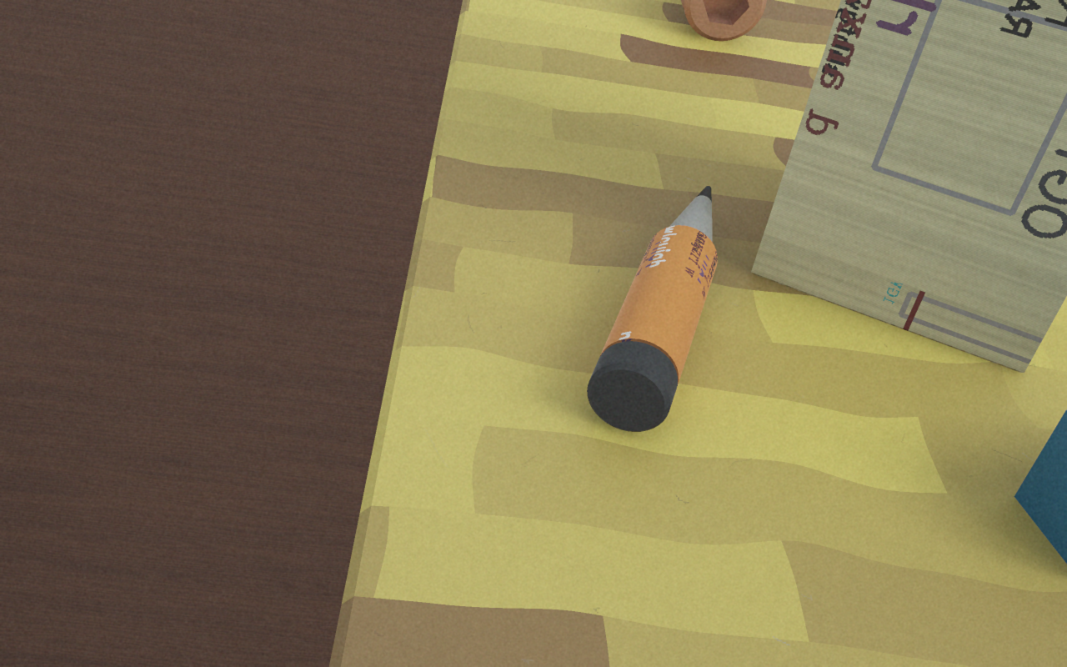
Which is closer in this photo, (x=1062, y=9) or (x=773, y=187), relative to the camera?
(x=1062, y=9)

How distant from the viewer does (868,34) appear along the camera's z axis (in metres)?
0.24

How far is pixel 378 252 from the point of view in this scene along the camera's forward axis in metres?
1.85

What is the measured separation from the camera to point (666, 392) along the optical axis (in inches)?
8.56

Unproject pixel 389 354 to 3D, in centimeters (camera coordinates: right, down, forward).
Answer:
(-21.8, 3.2, 163.2)

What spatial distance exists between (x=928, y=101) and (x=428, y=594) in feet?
0.51

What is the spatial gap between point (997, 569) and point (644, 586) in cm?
7.3

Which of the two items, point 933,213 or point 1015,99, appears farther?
point 933,213

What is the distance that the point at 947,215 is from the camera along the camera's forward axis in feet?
0.83

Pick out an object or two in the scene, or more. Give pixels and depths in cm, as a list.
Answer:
- marker [656, 323]: 22.9 cm

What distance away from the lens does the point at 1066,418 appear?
0.702 ft

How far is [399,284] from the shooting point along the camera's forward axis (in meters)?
1.78

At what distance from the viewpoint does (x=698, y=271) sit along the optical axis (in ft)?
0.82

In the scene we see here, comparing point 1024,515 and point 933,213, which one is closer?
point 1024,515

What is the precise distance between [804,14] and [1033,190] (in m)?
0.24

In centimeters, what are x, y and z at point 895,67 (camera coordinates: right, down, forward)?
(8.1, -6.0, 24.1)

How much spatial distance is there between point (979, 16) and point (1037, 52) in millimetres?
14

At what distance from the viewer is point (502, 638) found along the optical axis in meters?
0.18
